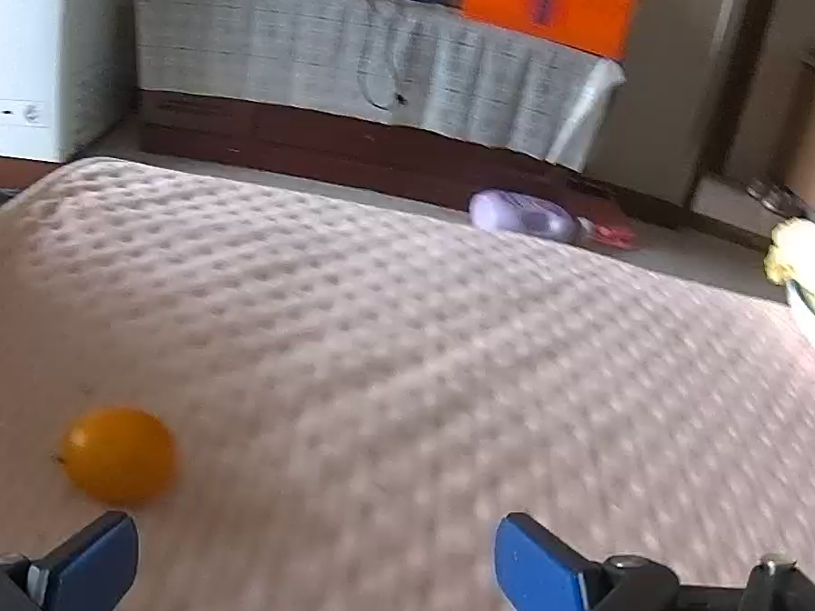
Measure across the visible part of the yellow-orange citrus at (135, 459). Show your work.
Actual size ≈ 4.1 cm
Edges: (59, 447), (178, 467)
Size in pixels = sqrt((178 - 59)^2 + (467 - 447)^2) = 121 px
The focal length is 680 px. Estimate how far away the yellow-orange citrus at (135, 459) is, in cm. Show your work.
Distance = focal length * actual size / size in pixels = 680 * 4.1 / 121 = 23.0 cm
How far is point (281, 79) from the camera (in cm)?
160.7
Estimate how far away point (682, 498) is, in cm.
27.3
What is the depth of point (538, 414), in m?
0.309
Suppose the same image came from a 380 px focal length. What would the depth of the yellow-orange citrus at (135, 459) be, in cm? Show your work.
Distance = focal length * actual size / size in pixels = 380 * 4.1 / 121 = 12.9 cm
